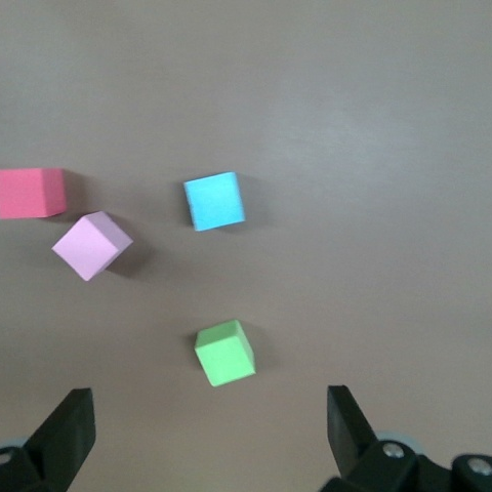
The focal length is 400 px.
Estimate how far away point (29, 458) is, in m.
0.105
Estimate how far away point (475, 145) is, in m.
0.516
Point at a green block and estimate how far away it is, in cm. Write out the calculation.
Position in the image: (222, 349)
Edge pixels: (215, 326), (234, 380)
Apparent span = sqrt((234 - 215)^2 + (380 - 326)^2) = 57 px
Actual span: about 7.7 cm
Depth = focal length * actual span / apparent span = 400 * 7.7 / 57 = 54.0 cm
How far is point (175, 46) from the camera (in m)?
0.499
